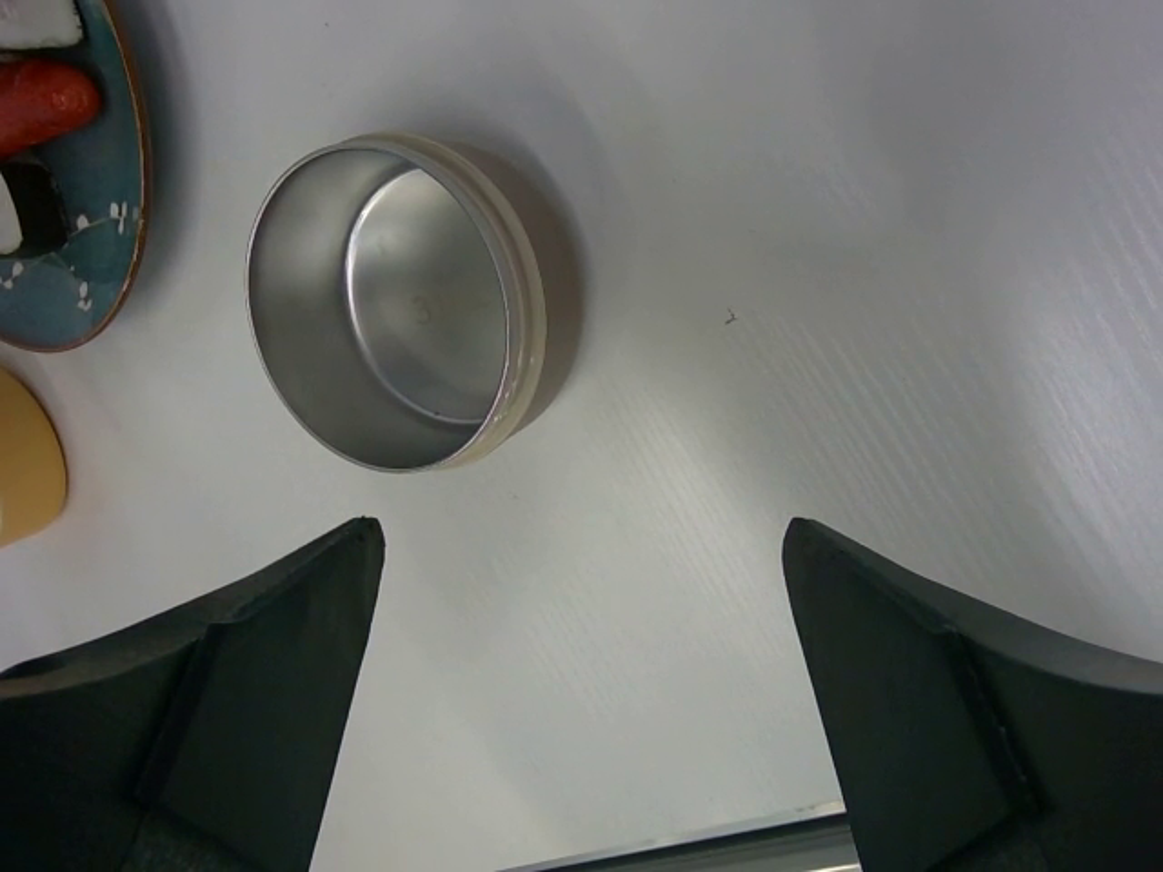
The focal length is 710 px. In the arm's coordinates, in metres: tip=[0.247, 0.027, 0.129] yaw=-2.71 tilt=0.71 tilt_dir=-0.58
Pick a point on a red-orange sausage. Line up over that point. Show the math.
Red-orange sausage: at (49, 99)
Spot straight below the gripper: (724, 410)
Offset right in the image ≈ -0.284 m
Offset up in the image ≈ 0.119 m
Image right, in the arm's axes = (cos(yaw), sin(yaw)) = (cos(-2.71), sin(-2.71)) = (-0.908, -0.418)
Image up, in the arm's axes = (-sin(yaw), cos(yaw)) = (0.418, -0.908)
Move = offset right * image right + offset up * image up = -0.284 * (-0.908, -0.418) + 0.119 * (0.418, -0.908) = (0.308, 0.011) m
New position = tip + move = (0.247, 0.027) + (0.308, 0.011) = (0.555, 0.038) m
Distance to move = sqrt(0.308^2 + 0.011^2) = 0.308 m
Already lined up (within 0.02 m)? 0.308 >= 0.02, so no
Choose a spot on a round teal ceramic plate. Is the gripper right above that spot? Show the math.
Round teal ceramic plate: at (62, 298)
Spot straight below the gripper: (724, 410)
Offset right in the image ≈ -0.329 m
Offset up in the image ≈ 0.033 m
Image right, in the arm's axes = (cos(yaw), sin(yaw)) = (cos(-2.71), sin(-2.71)) = (-0.908, -0.418)
Image up, in the arm's axes = (-sin(yaw), cos(yaw)) = (0.418, -0.908)
Move = offset right * image right + offset up * image up = -0.329 * (-0.908, -0.418) + 0.033 * (0.418, -0.908) = (0.313, 0.108) m
New position = tip + move = (0.247, 0.027) + (0.313, 0.108) = (0.560, 0.135) m
Distance to move = sqrt(0.313^2 + 0.108^2) = 0.331 m
Lined up (within 0.02 m)? 0.331 >= 0.02, so no
